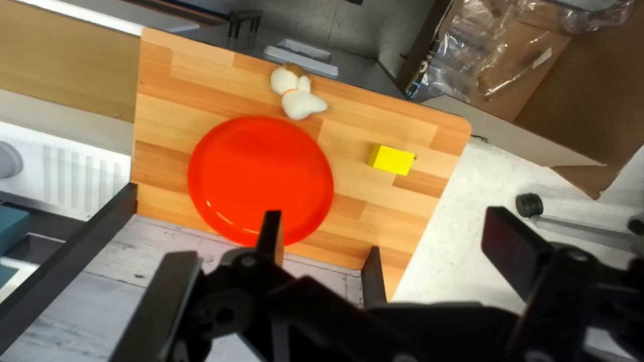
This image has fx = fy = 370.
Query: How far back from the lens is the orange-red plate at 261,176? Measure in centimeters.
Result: 47.9 cm
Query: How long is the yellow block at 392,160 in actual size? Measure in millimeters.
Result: 51 mm
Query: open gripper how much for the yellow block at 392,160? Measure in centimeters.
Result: 3.0 cm
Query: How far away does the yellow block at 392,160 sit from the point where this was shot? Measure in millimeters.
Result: 438 mm
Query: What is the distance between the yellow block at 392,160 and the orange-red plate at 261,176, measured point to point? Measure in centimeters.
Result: 16.7 cm
